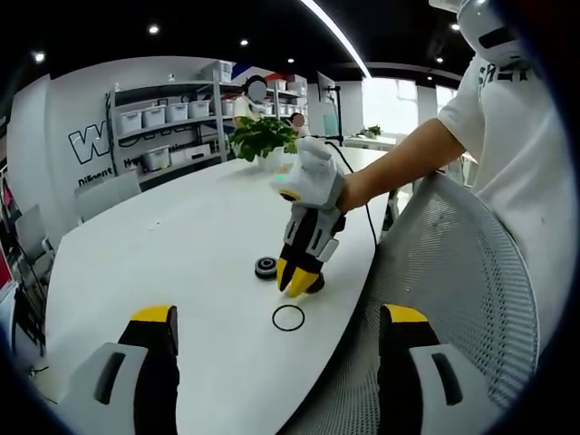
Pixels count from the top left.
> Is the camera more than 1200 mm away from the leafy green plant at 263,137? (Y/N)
N
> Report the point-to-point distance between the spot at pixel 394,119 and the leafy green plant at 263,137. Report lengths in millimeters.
5104 mm
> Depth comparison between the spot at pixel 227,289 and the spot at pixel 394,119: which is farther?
the spot at pixel 394,119
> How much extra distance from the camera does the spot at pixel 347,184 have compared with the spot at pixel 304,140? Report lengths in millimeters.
62 mm
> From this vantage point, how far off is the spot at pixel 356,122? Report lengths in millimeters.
4784 mm
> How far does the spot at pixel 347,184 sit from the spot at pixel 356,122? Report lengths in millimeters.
5653 mm
